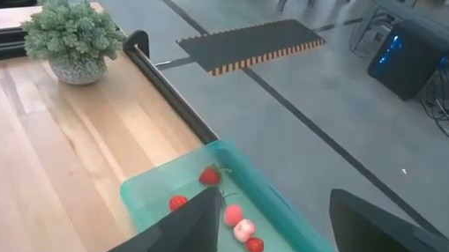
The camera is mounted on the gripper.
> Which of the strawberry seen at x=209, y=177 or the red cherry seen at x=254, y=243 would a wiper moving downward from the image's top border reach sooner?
The strawberry.
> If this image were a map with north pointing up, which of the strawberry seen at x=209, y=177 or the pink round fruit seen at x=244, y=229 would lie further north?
The strawberry.
